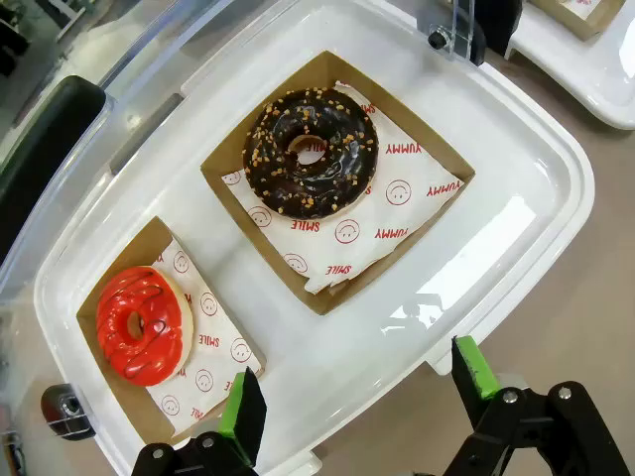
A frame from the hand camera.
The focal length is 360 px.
In camera coordinates, the red-iced donut at 140,323 has a depth of 24.8 centimeters.
In camera coordinates, point 403,210 has a depth of 23.0 centimeters.
In camera coordinates, point 175,151 has a depth of 28.9 centimeters.
In camera coordinates, the chocolate nut donut at 310,153 has a depth of 23.6 centimeters.
In camera coordinates, point 223,254 has a depth of 26.4 centimeters.
In camera coordinates, point 583,178 has a depth of 19.3 centimeters.
The direct distance between the chocolate nut donut at 310,153 and point 205,153 works out to 9.9 centimeters.
